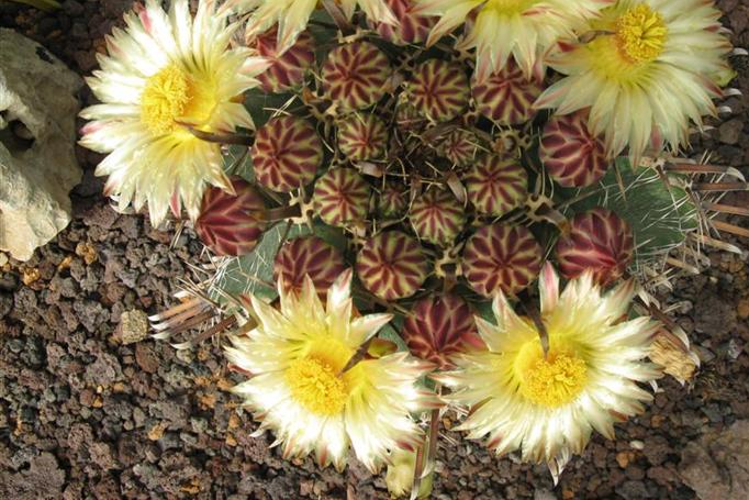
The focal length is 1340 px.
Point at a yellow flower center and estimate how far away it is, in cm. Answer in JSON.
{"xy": [324, 376], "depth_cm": 33.7}
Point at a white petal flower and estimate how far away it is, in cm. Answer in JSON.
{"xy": [166, 103], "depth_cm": 34.8}
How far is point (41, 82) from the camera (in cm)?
50.3
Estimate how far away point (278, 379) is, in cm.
34.4
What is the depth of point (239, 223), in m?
0.35
